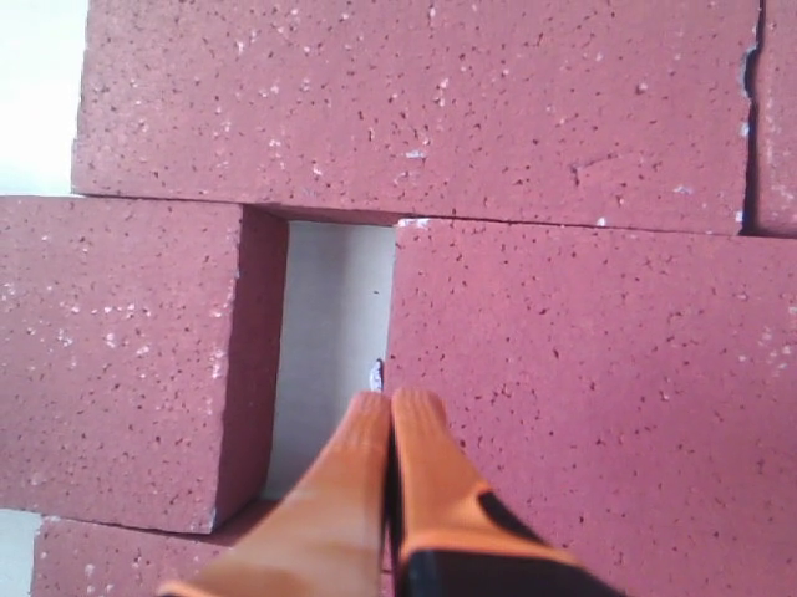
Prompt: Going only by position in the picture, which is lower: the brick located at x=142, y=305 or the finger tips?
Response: The finger tips.

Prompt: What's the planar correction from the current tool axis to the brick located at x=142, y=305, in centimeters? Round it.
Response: 9 cm left, 2 cm down.

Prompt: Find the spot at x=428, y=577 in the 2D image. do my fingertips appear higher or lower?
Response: Higher.

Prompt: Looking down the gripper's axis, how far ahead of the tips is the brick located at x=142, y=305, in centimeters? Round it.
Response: Roughly 11 cm.

